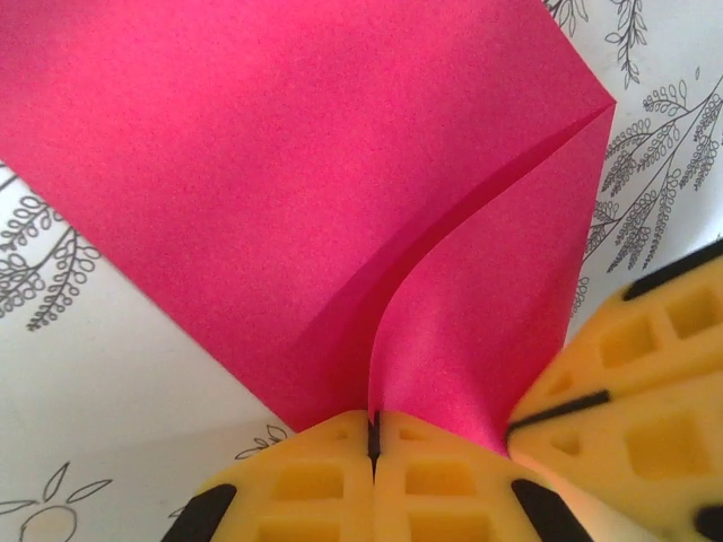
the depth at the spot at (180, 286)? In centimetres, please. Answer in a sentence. Measured from the camera, the spot at (180, 286) is 7.6 centimetres away.
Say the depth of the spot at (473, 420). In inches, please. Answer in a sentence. From the viewpoint of this photo, the spot at (473, 420) is 4.0 inches away.
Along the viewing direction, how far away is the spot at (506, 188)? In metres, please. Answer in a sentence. Looking through the camera, the spot at (506, 188) is about 0.097 metres away.
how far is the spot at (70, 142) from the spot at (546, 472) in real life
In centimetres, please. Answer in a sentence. The distance separating the spot at (546, 472) and the spot at (70, 142) is roughly 9.3 centimetres.
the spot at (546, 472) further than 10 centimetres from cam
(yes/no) no
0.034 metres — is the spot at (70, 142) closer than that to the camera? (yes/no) no
